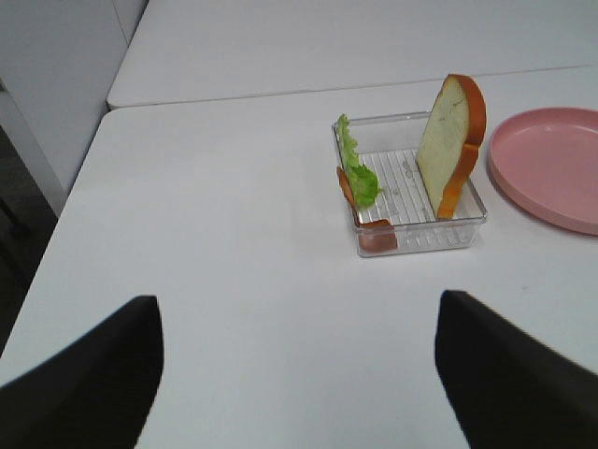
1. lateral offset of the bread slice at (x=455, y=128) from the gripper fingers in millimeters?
right by 168
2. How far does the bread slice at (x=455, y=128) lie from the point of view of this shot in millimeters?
476
